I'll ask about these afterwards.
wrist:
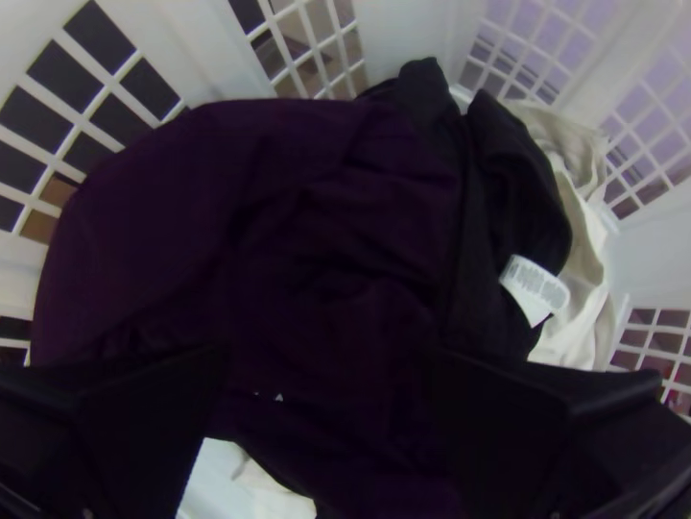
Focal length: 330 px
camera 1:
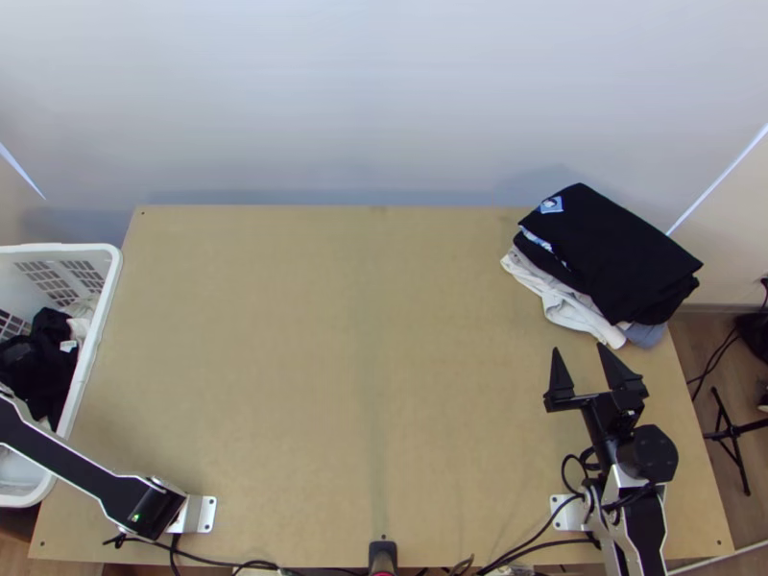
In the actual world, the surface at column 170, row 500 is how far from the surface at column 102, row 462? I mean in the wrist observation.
3.2cm.

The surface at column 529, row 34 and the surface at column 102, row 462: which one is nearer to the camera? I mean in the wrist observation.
The surface at column 102, row 462.

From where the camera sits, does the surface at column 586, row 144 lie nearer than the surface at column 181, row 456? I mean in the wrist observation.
Nope.

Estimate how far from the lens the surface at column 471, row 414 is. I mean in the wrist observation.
7.6cm.

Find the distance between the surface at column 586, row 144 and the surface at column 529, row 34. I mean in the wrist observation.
9.1cm.

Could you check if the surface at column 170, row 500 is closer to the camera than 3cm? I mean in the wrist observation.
Nope.

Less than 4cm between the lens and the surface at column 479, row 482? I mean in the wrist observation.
Nope.

